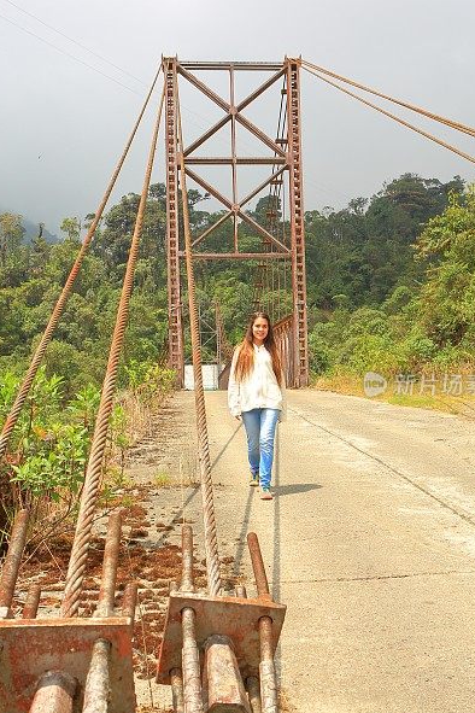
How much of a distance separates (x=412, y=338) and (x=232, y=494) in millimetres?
14639

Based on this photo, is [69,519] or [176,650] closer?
[176,650]

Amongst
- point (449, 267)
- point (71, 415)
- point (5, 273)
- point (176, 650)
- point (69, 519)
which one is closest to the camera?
point (176, 650)

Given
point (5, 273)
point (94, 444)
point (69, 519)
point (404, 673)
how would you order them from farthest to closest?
point (5, 273), point (69, 519), point (404, 673), point (94, 444)

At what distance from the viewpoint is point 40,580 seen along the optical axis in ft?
12.7

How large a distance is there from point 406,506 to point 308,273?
56.0m

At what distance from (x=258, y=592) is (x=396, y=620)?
1.43 meters

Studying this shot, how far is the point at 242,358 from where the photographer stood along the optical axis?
20.2ft

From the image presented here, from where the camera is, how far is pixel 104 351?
119 ft

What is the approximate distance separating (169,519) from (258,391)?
134 centimetres

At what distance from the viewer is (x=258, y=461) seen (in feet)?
20.5

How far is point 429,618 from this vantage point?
3216 millimetres

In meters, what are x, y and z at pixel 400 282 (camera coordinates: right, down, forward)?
(10.29, -4.62, 51.35)

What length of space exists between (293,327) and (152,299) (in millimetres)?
23691

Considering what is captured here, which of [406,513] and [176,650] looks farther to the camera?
[406,513]

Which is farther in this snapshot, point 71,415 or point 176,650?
point 71,415

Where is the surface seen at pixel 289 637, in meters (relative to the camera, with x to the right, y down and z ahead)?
(0.20, 1.08, 3.09)

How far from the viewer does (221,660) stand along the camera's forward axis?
1714 mm

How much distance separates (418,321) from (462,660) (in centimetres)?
1939

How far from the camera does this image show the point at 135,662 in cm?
276

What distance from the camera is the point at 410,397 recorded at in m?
14.7

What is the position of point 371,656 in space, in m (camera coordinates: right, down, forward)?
(0.48, 1.07, 2.86)

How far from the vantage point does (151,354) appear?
3162 cm
